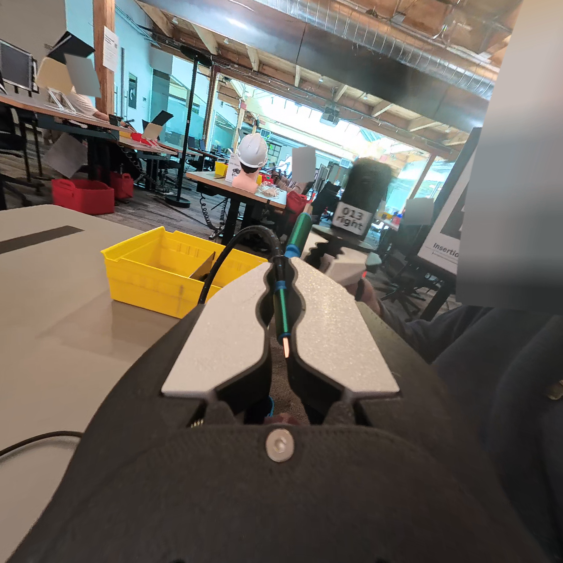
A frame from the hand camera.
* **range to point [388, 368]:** 6.9 cm.
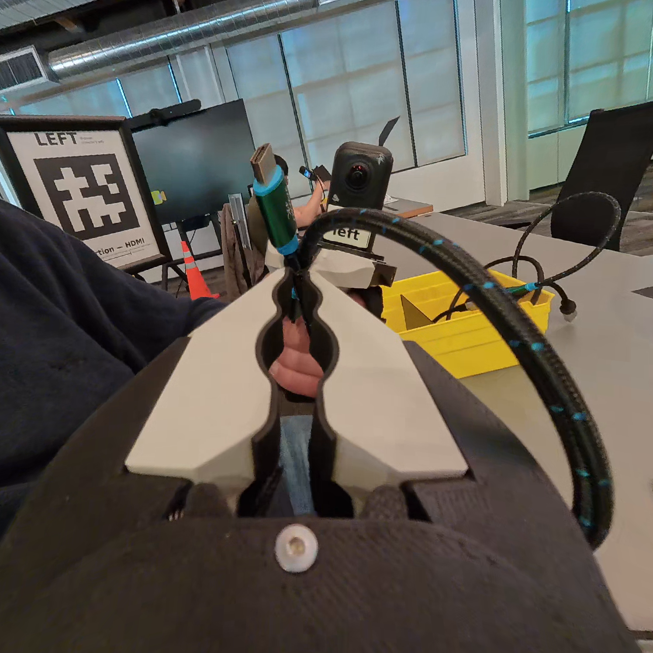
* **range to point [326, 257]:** 17.4 cm.
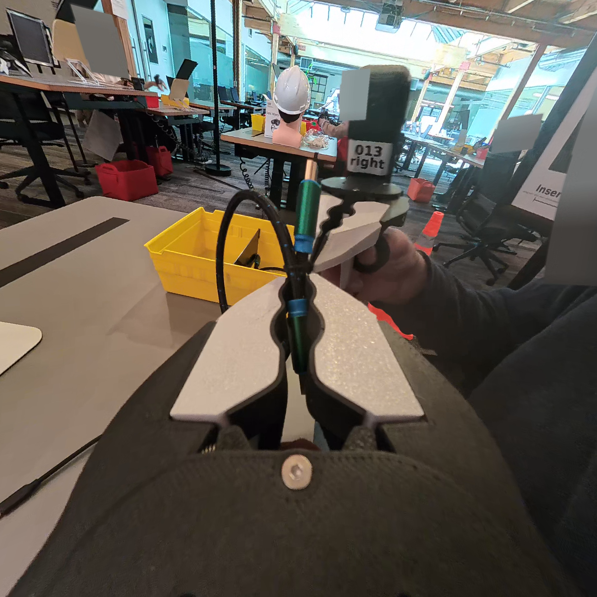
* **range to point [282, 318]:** 10.1 cm.
